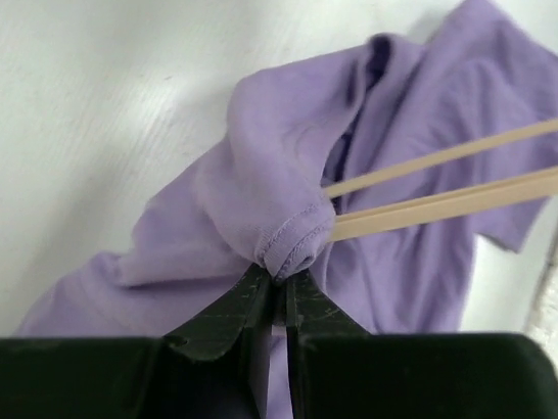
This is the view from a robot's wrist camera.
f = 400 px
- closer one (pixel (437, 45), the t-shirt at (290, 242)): The t-shirt at (290, 242).
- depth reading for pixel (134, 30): 261 millimetres.
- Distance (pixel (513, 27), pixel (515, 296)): 231 millimetres.
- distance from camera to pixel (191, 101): 272 millimetres.
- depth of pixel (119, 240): 262 millimetres.
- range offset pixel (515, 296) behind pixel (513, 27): 60 millimetres.
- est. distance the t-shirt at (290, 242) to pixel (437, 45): 238 millimetres.
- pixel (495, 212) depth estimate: 339 millimetres.
